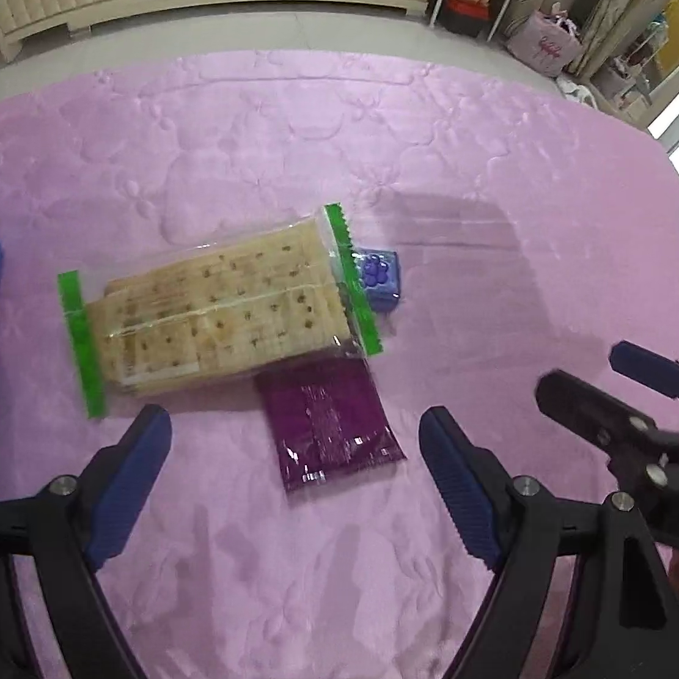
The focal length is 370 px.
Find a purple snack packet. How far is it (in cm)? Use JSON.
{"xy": [325, 414], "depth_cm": 15.1}
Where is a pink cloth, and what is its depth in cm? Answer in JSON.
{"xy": [546, 231], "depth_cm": 20.7}
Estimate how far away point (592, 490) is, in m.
0.146
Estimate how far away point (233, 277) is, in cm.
14.2
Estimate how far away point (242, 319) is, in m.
0.140
